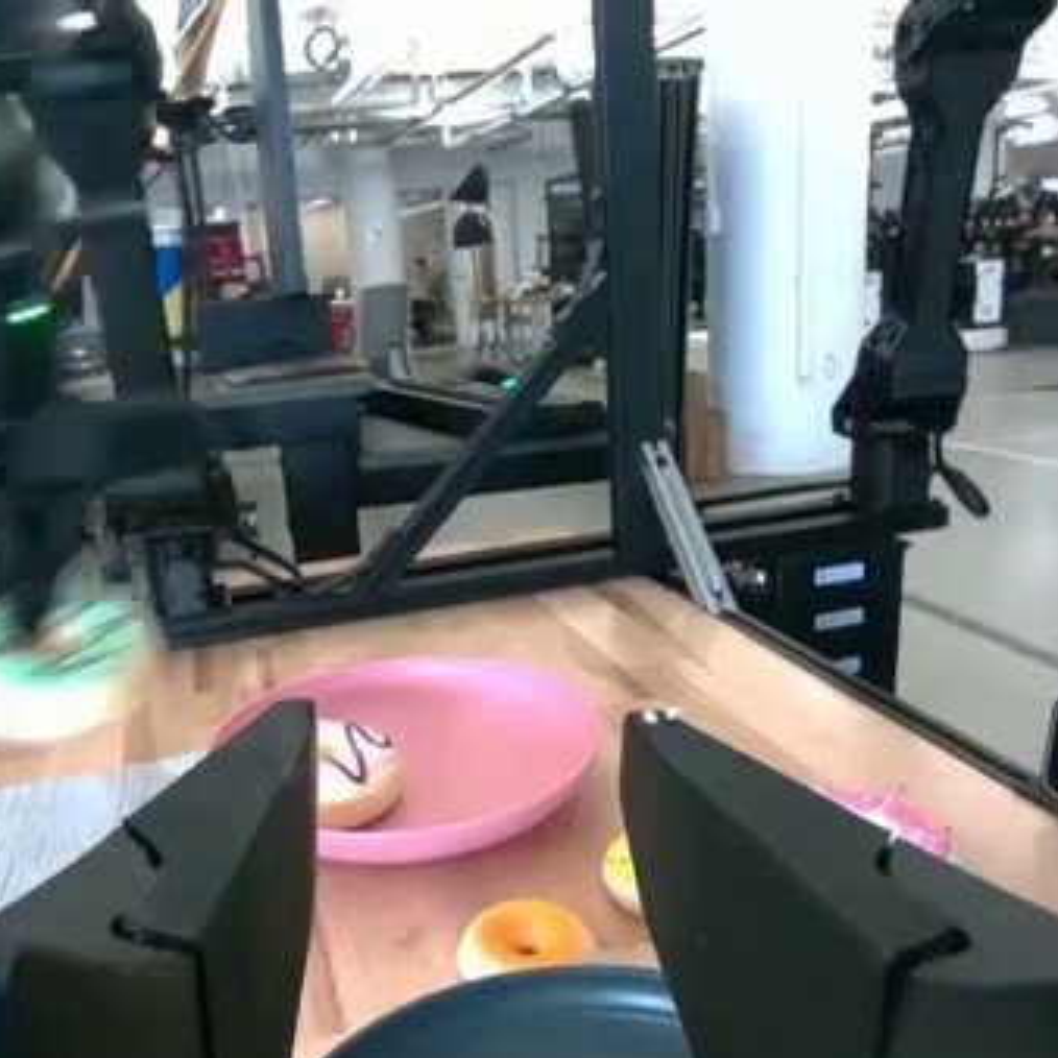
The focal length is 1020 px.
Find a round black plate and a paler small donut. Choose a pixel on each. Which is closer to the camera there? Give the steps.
Round black plate: pixel (546, 1050), depth ≈ 29.9 cm
Paler small donut: pixel (524, 937), depth ≈ 36.4 cm
Depths: 29.9 < 36.4
Answer: round black plate
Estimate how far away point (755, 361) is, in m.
3.343
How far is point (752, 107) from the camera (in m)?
3.085
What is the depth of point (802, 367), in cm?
332.1
